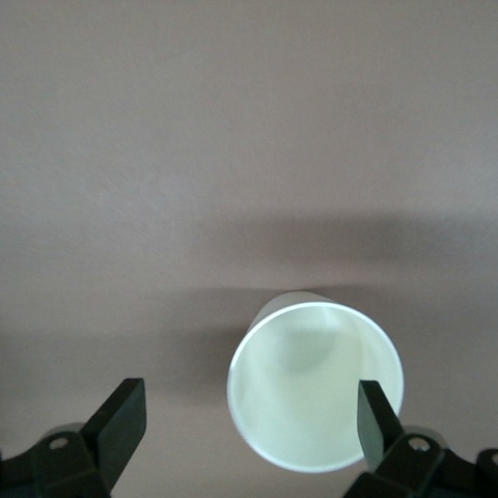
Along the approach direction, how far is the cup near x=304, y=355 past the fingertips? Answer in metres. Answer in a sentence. To be level with the cup near x=304, y=355, the gripper must still advance 0.091 metres.
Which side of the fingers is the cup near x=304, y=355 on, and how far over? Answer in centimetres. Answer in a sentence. Measured sideways from the fingers, the position of the cup near x=304, y=355 is 2.8 centimetres right.
